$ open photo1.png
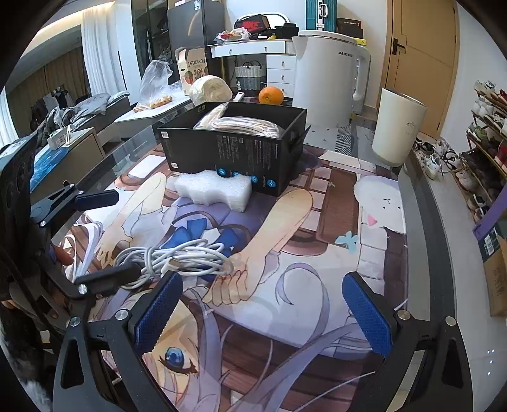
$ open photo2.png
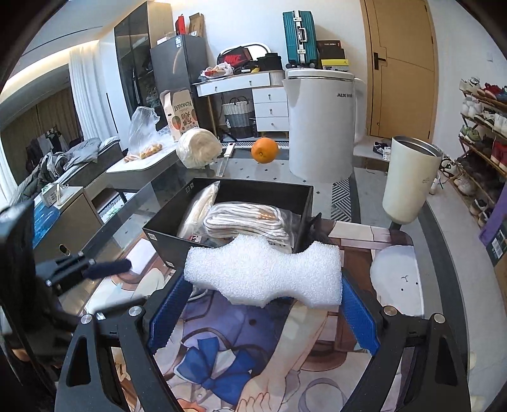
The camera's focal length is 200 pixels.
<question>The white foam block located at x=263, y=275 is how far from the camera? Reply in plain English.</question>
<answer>About 102 mm from the camera.</answer>
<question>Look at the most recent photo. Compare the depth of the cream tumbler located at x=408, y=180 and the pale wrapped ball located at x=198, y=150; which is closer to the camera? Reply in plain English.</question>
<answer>The cream tumbler is the nearer one.</answer>
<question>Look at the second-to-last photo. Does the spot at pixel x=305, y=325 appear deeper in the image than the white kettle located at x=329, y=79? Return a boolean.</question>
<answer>False</answer>
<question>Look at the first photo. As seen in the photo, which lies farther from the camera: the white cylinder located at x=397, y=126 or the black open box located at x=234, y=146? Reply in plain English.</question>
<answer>I'd go with the white cylinder.</answer>
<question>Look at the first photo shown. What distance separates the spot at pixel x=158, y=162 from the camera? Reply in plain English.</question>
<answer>It's 290 mm away.</answer>
